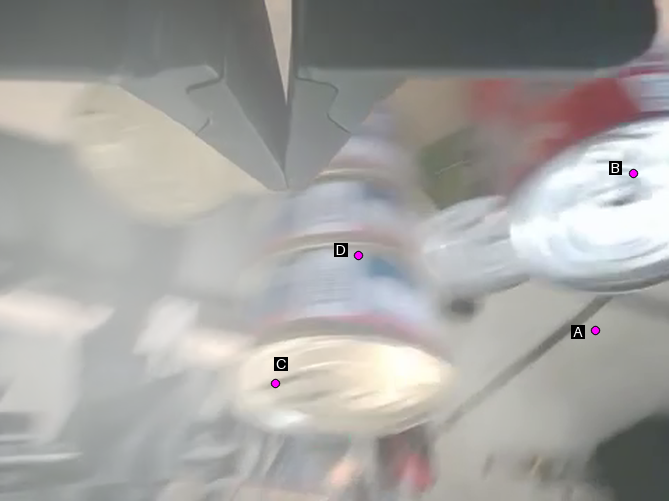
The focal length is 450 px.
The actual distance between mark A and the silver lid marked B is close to 2279 mm.
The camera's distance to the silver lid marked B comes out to 147 mm.
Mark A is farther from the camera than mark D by 1933 mm.
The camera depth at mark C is 167 mm.
